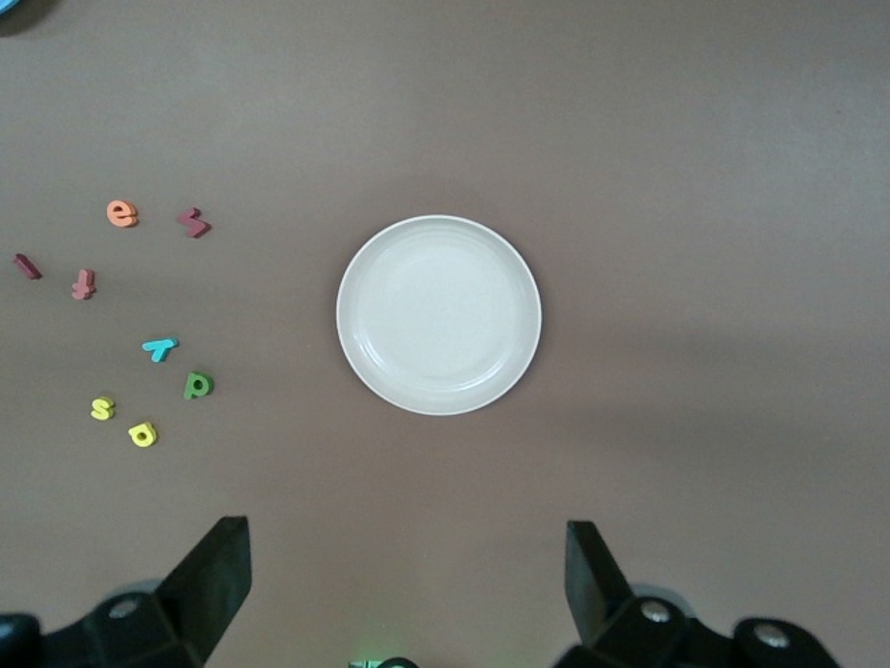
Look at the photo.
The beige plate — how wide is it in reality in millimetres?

200 mm

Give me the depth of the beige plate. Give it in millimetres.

541 mm

